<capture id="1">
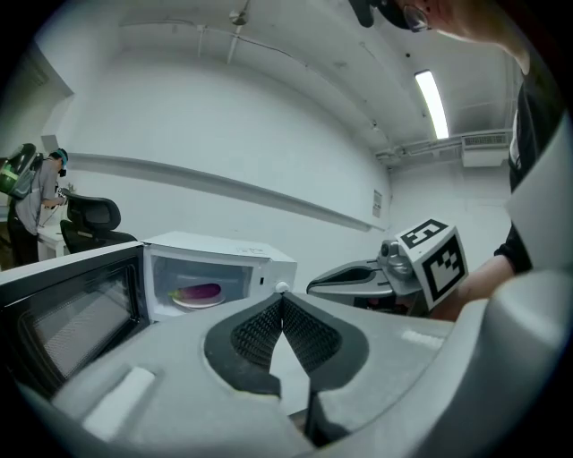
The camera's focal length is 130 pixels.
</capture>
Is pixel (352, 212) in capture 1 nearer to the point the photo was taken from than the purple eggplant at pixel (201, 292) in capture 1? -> No.
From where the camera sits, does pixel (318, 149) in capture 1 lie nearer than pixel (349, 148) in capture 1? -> Yes.
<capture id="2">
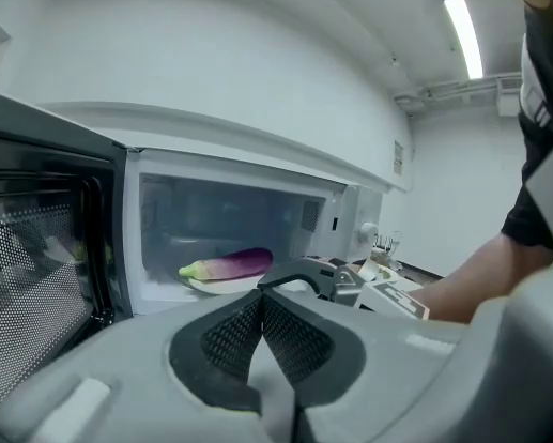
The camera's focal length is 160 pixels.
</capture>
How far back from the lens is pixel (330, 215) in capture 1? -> Roughly 2.04 metres.
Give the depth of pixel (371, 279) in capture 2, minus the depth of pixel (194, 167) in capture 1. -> -0.91 metres.
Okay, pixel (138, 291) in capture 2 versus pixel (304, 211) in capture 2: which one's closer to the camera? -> Pixel (138, 291) in capture 2.
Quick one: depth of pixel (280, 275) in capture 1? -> Roughly 0.37 metres.
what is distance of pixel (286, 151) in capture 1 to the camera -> Roughly 1.50 metres.
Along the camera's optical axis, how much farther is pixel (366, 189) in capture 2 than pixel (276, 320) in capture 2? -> Roughly 0.18 metres.
